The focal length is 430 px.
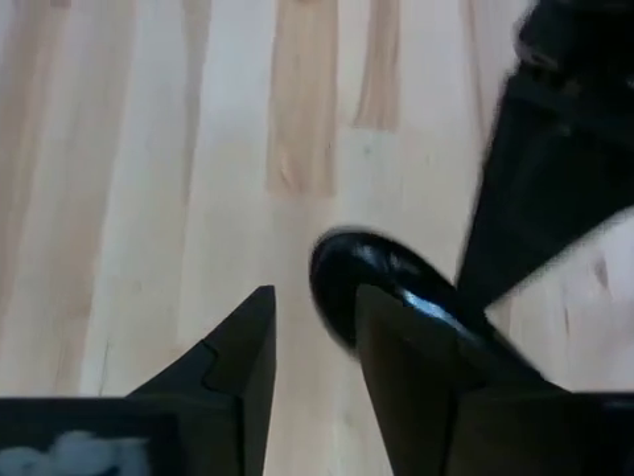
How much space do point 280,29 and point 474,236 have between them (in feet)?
0.703

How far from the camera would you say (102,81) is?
25.6 centimetres

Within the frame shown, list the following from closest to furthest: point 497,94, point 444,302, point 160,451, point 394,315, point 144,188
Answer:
point 160,451 → point 394,315 → point 444,302 → point 144,188 → point 497,94

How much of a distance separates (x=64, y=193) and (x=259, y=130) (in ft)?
0.395

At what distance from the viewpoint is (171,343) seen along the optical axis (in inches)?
8.93

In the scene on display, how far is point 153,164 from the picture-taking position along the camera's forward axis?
0.249 meters

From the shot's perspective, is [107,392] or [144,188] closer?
[107,392]

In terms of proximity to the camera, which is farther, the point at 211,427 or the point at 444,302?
the point at 444,302

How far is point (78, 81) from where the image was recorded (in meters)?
0.253

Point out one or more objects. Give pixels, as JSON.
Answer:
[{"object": "black plate", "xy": [373, 277]}]

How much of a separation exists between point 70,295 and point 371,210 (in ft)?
0.585

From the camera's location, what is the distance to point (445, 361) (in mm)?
70

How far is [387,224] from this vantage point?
266 mm

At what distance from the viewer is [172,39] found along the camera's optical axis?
271 millimetres

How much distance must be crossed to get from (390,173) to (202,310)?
0.463 feet

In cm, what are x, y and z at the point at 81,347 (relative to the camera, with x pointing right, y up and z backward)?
(-12.4, -5.8, -21.8)

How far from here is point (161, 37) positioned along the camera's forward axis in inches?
10.63

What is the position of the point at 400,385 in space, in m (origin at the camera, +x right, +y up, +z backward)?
(0.015, -0.027, -0.081)
